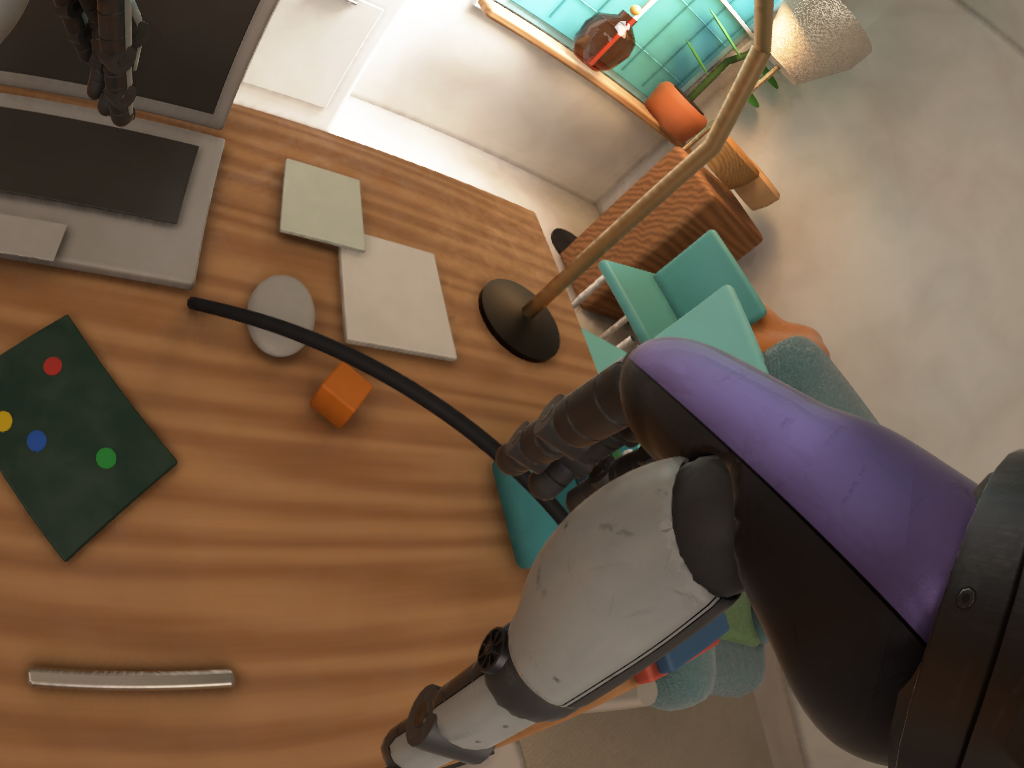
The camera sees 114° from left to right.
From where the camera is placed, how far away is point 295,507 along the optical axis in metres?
0.507

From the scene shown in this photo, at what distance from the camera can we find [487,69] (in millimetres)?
2554

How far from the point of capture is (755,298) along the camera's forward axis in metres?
1.952

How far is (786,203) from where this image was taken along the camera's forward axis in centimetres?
257.9

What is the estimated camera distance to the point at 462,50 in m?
2.408

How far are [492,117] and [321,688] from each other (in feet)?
10.221

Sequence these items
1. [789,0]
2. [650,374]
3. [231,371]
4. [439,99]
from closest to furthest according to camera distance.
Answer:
[650,374], [231,371], [789,0], [439,99]

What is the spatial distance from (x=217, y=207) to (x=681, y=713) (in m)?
2.152

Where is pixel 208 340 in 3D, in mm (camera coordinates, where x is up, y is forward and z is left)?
(51, 532, 356)

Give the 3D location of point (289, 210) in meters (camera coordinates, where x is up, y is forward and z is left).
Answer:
(0.258, 0.689, 0.331)

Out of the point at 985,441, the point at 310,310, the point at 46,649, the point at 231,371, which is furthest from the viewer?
the point at 985,441

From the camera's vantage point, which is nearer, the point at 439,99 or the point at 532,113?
the point at 439,99

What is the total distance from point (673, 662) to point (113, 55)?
0.949 meters

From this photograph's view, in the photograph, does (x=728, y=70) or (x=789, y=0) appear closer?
(x=789, y=0)

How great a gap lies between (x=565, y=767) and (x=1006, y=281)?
2749mm

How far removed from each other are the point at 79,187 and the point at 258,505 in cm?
47.7

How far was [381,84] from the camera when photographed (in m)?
2.471

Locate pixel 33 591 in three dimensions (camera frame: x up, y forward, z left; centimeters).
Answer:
(-18.2, 28.6, 41.9)

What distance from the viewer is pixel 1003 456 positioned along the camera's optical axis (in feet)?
5.141

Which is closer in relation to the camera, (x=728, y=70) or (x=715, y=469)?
(x=715, y=469)

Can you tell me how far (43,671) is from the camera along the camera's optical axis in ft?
0.823

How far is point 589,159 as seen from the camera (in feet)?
10.966

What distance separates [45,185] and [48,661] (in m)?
0.548
